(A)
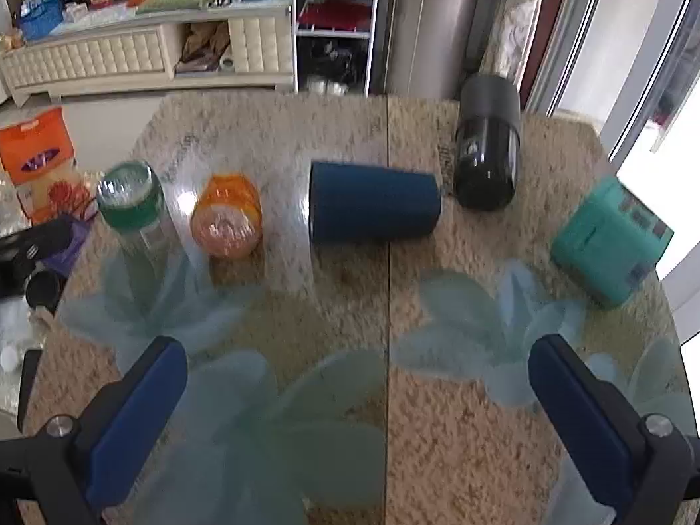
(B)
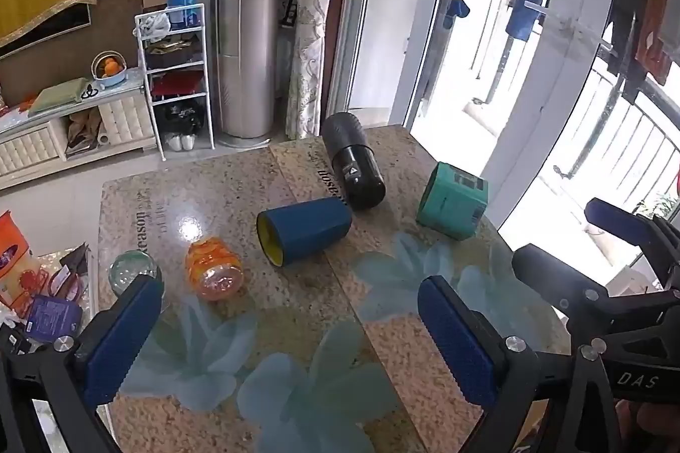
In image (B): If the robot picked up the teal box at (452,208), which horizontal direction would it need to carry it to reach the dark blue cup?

left

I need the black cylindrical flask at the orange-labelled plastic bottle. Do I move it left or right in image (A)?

left

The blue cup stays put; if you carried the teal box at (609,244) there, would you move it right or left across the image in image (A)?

left

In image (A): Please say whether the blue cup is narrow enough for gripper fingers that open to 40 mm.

no

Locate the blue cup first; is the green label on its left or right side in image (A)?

left

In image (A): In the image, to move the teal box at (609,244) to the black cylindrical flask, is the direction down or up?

up

